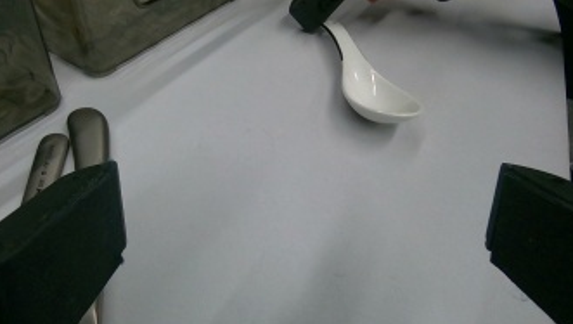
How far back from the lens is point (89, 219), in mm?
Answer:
68 mm from the camera.
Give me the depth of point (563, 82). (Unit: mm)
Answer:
About 304 mm from the camera.
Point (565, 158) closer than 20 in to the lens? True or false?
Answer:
True.
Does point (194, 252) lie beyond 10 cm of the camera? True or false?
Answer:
True.
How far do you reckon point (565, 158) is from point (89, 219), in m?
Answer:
Just about 0.271 m.
